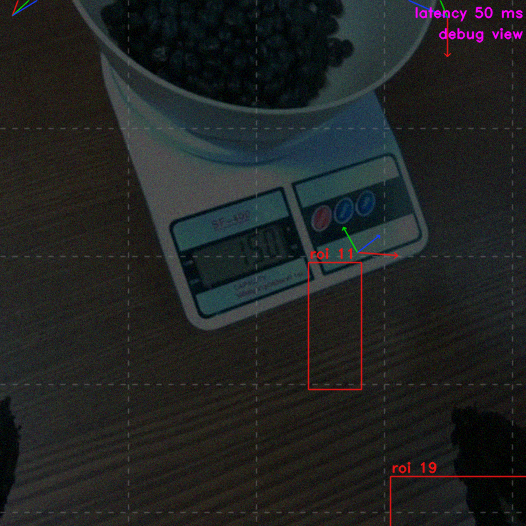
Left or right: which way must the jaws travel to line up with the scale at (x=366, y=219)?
right

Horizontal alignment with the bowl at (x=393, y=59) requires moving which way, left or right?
right

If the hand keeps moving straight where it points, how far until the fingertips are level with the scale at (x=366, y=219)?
18.8 centimeters

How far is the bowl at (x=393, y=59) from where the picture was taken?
20.9 centimeters

